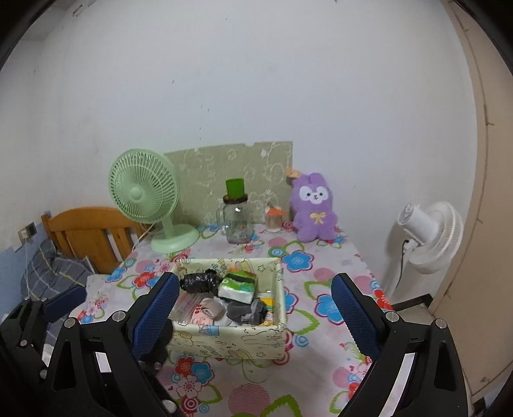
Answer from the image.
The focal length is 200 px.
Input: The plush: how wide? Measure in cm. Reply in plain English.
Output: It measures about 12.0 centimeters.
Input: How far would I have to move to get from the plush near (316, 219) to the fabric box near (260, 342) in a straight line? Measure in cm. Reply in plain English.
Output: Just about 40.1 centimeters.
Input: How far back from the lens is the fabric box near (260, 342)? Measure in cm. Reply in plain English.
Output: The fabric box near (260, 342) sits about 22.0 centimeters away.
